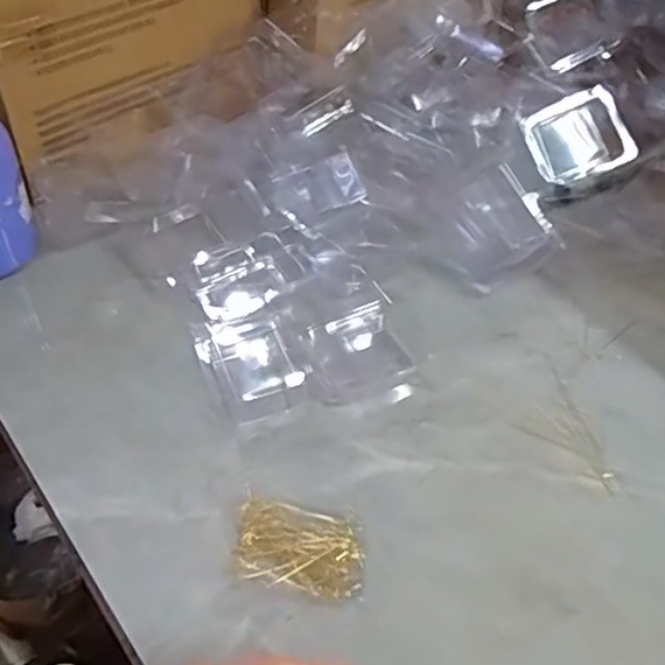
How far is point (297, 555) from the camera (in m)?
0.384
